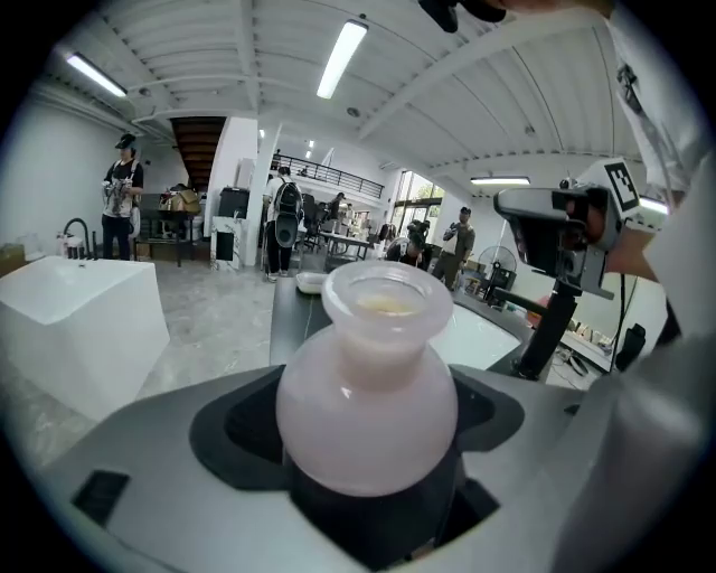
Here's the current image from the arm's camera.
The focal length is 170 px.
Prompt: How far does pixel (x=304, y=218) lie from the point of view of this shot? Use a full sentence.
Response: The camera is separated from pixel (x=304, y=218) by 3056 mm.

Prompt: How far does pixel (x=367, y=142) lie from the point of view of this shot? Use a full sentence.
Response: The camera is separated from pixel (x=367, y=142) by 2663 mm.

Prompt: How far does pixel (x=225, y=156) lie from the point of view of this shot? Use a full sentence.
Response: The camera is separated from pixel (x=225, y=156) by 2037 mm.

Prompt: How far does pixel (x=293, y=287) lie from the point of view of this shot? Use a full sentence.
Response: The camera is separated from pixel (x=293, y=287) by 366 mm.

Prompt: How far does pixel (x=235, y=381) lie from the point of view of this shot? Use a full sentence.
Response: The camera is separated from pixel (x=235, y=381) by 71 mm.

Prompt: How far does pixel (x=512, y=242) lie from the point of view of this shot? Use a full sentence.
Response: The camera is separated from pixel (x=512, y=242) by 3422 mm.

